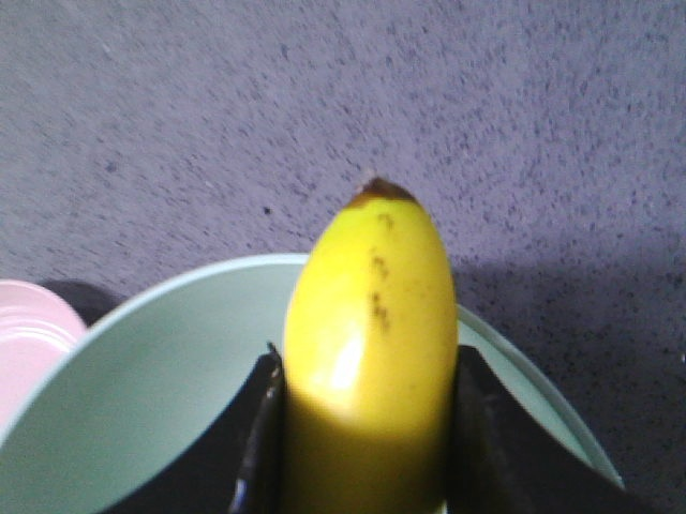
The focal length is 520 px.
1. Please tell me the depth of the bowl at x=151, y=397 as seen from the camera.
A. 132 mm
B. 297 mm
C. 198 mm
C.
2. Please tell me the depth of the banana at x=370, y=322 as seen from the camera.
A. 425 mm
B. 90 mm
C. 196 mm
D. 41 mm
B.
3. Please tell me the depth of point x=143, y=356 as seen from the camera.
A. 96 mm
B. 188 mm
B.
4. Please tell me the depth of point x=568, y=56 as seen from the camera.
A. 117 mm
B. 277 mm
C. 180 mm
B.
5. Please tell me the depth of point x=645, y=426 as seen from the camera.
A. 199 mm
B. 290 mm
A.
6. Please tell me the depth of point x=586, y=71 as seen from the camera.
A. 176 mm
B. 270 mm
B.
